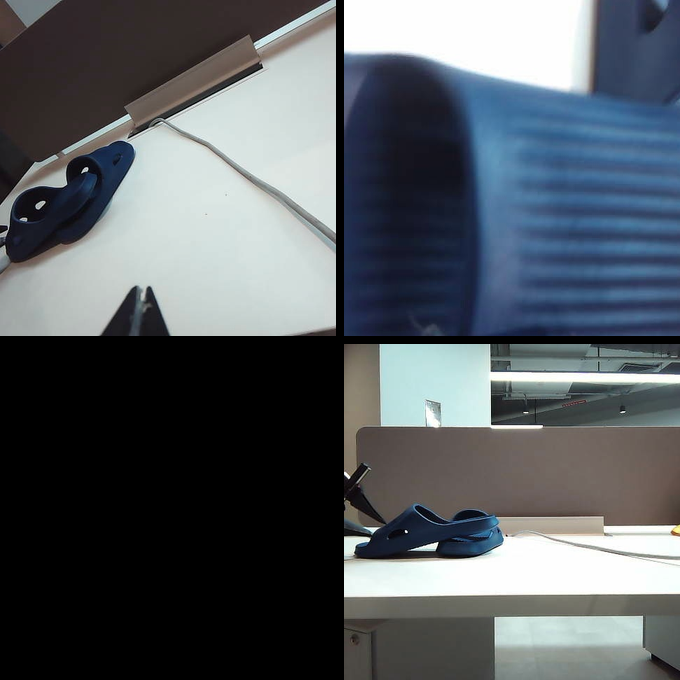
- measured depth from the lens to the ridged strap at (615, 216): 10.9 cm
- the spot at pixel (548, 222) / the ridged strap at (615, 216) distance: 1.9 cm
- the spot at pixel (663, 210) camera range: 11.4 cm
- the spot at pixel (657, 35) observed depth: 21.7 cm
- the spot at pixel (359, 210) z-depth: 11.4 cm
